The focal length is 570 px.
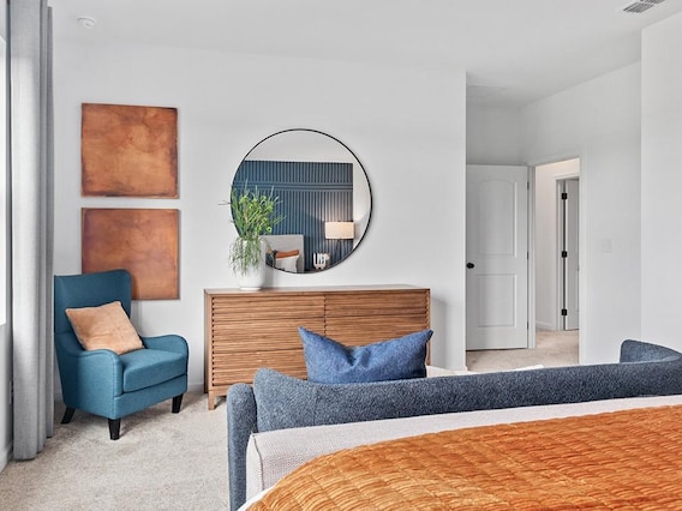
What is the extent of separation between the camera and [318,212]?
4.67 metres

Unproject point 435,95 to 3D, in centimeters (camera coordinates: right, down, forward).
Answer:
(81, -138, 497)

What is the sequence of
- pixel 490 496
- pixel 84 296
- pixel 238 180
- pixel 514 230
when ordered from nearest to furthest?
pixel 490 496, pixel 84 296, pixel 238 180, pixel 514 230

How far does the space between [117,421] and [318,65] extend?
3.08m

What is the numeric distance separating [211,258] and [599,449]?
368 centimetres

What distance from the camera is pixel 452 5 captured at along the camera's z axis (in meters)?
3.62

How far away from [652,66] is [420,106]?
173cm

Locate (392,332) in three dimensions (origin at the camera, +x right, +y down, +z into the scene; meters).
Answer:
(0.38, 0.58, 4.33)

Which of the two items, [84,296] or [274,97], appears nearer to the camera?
[84,296]

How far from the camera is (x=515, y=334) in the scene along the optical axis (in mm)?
6226

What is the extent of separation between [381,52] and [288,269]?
6.09ft

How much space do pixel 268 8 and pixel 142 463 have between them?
278cm

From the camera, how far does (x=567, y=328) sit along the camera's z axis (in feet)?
24.1

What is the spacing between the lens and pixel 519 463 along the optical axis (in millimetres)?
1016

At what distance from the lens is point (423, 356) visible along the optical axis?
1.67 m

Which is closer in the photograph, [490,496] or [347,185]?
[490,496]

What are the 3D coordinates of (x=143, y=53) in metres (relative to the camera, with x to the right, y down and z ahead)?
(-1.49, -1.52, 4.27)

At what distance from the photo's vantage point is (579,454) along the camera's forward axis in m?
1.05

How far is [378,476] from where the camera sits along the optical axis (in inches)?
37.6

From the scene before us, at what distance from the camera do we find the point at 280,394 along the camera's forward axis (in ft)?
4.62

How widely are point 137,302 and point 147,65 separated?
1.79m

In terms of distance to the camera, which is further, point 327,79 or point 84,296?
point 327,79

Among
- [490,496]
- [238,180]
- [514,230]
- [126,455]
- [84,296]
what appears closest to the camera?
[490,496]
